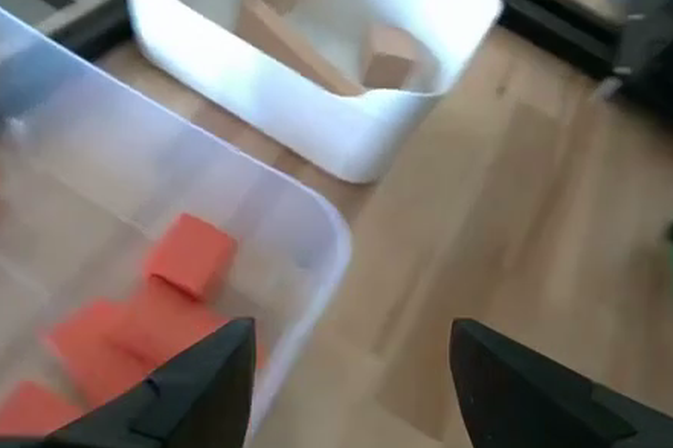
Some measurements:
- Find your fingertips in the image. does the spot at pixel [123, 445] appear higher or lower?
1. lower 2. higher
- 1
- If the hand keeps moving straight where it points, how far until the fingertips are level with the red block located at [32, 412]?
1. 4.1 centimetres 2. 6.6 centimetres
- 1
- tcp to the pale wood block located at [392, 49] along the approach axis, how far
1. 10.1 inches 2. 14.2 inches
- 1
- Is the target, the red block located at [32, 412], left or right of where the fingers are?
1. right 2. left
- 2
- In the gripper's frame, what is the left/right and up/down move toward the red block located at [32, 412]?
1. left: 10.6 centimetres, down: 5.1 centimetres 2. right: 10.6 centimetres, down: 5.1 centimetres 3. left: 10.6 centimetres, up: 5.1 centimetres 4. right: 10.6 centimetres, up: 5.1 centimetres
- 1
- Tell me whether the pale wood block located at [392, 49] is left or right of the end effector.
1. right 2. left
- 1
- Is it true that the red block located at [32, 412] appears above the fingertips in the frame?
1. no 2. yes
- 1
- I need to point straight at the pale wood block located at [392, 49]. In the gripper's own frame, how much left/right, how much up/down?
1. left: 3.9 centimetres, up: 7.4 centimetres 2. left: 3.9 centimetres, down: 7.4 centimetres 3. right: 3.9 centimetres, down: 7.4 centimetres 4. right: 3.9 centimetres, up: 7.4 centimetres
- 4
